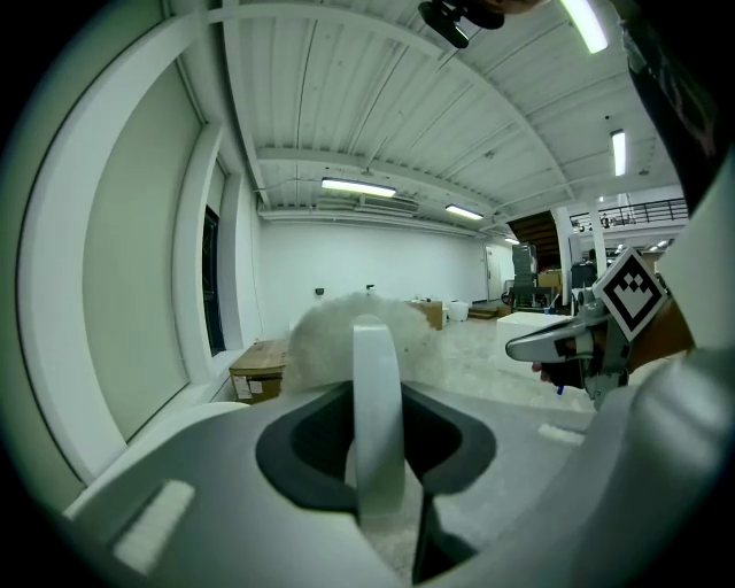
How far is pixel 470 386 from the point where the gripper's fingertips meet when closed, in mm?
1811

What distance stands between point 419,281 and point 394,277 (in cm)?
73.7

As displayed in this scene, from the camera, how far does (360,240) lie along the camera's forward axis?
3.612m

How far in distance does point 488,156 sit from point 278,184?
3.221 m

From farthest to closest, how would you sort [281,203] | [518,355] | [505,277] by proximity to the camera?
[505,277], [281,203], [518,355]

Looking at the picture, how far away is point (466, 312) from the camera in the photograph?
4373 mm

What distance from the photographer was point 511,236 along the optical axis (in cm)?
502.4

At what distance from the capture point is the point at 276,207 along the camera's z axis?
9.435 feet

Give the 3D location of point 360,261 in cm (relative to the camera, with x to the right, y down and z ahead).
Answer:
(-24.2, -75.8, 361.6)

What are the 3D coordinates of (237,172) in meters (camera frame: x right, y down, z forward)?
(-1.617, -1.500, 1.512)

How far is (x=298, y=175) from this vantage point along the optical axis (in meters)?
2.191

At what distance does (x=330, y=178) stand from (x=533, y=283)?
4827 millimetres

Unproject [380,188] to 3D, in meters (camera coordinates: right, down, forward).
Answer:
(0.136, -1.612, 2.338)

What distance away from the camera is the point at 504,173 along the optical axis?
7.124 feet

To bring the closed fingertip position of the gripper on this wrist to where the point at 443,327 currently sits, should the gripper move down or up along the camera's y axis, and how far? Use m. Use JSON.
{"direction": "down", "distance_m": 0.655}

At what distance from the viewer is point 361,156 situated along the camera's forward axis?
198.9 centimetres

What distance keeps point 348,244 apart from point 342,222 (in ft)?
1.536

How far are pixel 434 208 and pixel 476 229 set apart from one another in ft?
6.777

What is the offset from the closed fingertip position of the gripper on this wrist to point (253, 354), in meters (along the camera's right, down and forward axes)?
(-0.961, 0.409, 1.097)

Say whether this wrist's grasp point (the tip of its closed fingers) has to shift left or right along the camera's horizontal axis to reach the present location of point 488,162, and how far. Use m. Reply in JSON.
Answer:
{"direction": "right", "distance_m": 1.805}

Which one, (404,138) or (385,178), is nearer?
(404,138)

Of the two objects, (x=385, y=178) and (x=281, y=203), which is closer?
(x=385, y=178)

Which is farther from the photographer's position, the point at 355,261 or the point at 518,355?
the point at 355,261

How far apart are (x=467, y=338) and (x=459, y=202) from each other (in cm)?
288.6

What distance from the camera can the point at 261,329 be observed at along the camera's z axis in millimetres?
2372

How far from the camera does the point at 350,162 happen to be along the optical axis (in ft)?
6.354

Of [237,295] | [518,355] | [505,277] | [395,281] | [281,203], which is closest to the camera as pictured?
[518,355]
